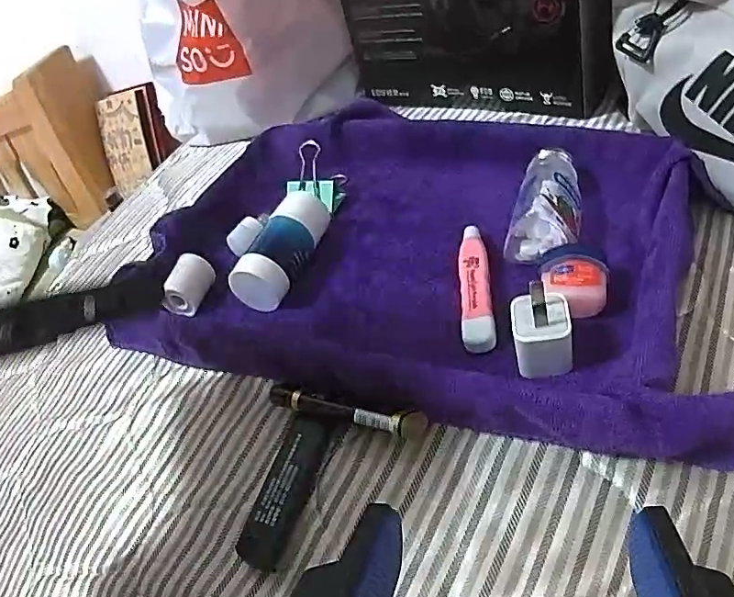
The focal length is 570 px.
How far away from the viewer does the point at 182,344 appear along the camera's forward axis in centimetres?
32.3

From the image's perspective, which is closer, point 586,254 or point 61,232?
point 586,254

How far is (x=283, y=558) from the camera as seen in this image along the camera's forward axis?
0.766ft

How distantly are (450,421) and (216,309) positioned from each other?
18.9 centimetres

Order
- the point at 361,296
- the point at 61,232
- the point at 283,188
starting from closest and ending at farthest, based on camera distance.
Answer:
1. the point at 361,296
2. the point at 283,188
3. the point at 61,232

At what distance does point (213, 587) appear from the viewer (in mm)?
232

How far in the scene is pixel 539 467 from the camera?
0.742 ft

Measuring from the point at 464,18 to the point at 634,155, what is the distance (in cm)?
18.7

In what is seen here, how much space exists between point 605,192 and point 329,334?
0.626 ft

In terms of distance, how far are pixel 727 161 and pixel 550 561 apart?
240 mm

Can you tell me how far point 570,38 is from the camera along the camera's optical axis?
0.375m

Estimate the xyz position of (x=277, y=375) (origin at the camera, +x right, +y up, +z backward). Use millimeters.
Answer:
(-48, -39, -293)

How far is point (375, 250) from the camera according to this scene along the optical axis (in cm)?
35.6

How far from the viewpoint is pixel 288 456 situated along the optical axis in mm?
260

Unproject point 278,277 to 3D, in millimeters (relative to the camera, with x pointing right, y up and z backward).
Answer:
(-53, 13, -332)

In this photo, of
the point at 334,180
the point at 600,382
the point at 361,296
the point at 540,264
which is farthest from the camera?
the point at 334,180

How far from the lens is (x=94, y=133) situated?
36.41 inches

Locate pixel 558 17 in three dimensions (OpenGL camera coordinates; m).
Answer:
(0.127, 0.213, -0.367)

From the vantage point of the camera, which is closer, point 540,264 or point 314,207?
point 540,264

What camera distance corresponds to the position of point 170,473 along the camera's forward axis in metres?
0.292

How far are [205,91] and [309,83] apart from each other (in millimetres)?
99

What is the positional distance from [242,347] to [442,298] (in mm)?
112

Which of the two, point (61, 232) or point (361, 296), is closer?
point (361, 296)
